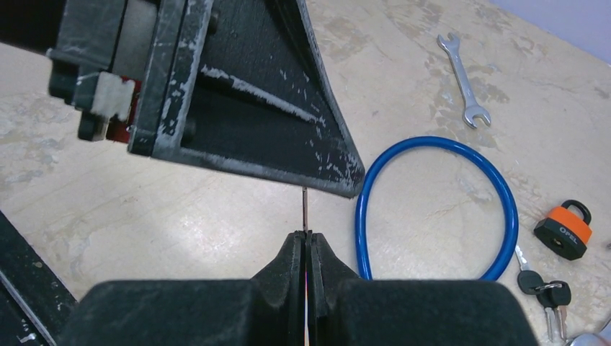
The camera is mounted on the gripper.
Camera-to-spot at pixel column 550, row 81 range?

45.2 centimetres.

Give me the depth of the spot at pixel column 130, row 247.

31.1 centimetres.

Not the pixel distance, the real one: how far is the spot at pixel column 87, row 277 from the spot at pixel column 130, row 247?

4.5 centimetres.

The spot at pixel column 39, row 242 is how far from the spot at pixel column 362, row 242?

32.1 centimetres.

